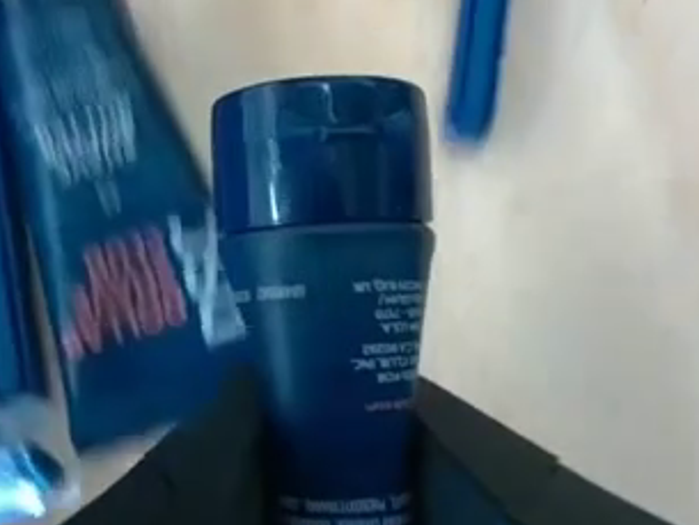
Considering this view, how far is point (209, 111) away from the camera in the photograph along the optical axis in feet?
0.52

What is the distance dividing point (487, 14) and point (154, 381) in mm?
100

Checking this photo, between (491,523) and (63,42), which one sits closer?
(491,523)

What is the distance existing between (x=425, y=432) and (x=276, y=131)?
3.8 centimetres

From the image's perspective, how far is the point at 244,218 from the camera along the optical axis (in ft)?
0.29

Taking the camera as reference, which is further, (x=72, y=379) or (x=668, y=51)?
(x=668, y=51)

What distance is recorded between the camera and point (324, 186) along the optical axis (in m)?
0.08

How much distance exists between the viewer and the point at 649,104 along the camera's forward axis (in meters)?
0.17

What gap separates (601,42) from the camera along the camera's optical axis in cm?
16.9

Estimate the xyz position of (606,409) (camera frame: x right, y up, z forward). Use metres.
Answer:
(0.048, -0.028, 0.146)

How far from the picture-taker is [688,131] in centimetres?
16.4

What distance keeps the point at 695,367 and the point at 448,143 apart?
0.212 feet

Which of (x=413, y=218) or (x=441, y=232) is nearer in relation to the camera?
(x=413, y=218)

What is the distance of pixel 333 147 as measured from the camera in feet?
0.28

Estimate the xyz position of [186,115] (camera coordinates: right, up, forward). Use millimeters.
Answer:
(-36, 32, 158)

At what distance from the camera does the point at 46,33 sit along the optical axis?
0.13 metres
